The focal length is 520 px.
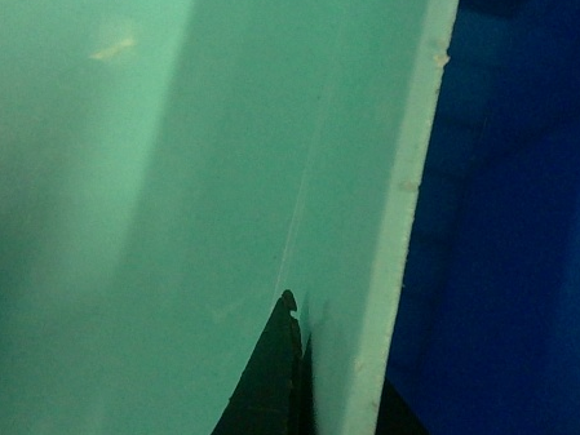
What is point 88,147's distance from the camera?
163 mm

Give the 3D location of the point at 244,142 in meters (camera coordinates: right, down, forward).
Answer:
(-0.015, -0.024, 0.166)

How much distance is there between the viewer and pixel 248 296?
159mm

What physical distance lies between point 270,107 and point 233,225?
0.131 ft

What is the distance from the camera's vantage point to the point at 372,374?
6.4cm

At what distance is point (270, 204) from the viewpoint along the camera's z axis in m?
0.16

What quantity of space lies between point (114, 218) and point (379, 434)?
0.12m

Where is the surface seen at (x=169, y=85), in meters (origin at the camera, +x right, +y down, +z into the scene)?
(-0.039, -0.043, 0.166)

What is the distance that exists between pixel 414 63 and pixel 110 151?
0.395ft

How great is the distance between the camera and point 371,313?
0.07 m

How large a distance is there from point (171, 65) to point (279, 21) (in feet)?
0.13

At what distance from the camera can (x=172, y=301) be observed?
0.16 meters

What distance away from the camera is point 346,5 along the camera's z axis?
0.17 m

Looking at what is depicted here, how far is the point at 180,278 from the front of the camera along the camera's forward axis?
16.0cm

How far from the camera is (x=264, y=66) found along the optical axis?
16.9cm

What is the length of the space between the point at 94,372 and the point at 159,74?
0.10 meters

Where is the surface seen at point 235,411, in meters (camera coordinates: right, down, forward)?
(-0.007, 0.026, 0.070)

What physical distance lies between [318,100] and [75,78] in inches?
3.14
